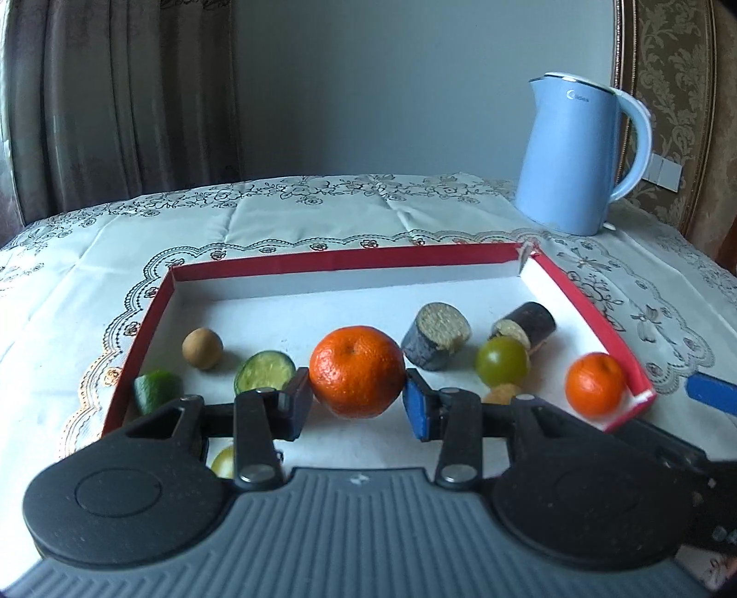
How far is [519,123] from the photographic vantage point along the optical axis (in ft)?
3.019

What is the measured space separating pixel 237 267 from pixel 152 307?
75 millimetres

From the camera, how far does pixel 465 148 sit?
1.024m

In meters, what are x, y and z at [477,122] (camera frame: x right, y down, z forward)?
(0.382, -0.547, 0.961)

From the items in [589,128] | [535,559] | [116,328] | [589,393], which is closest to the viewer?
[535,559]

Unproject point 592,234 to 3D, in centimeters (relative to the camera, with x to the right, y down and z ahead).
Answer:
(35.5, -8.7, 43.0)

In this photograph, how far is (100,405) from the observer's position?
0.171 meters

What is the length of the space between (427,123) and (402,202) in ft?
2.316

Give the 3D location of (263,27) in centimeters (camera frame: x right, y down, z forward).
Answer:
(-33.0, -91.5, 89.0)

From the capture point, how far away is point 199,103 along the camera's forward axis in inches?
36.39

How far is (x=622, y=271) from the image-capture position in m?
0.344

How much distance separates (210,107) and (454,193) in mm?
954

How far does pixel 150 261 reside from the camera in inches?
12.57

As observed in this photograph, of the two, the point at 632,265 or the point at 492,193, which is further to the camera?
the point at 492,193

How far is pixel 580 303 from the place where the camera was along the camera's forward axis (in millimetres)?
231

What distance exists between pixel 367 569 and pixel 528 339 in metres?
0.194

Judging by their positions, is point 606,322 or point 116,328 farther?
point 116,328

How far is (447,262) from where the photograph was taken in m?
0.288

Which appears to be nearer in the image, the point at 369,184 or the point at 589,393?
the point at 589,393

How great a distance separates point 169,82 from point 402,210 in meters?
0.925

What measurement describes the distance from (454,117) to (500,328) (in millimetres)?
977

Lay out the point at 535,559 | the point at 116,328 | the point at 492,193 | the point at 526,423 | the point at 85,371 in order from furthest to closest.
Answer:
the point at 492,193 → the point at 116,328 → the point at 85,371 → the point at 526,423 → the point at 535,559

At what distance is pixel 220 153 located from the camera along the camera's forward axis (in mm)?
1124
